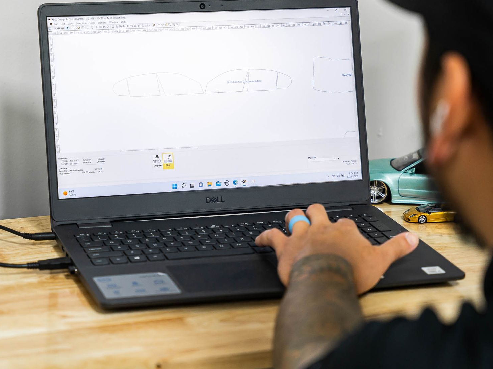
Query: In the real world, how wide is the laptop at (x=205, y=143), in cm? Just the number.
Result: 35.4
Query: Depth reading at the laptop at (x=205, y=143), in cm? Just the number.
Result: 103.6
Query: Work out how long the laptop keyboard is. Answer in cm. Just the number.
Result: 31.7
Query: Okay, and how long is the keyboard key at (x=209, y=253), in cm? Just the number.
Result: 8.8
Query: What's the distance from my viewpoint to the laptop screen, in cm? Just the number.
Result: 103.4
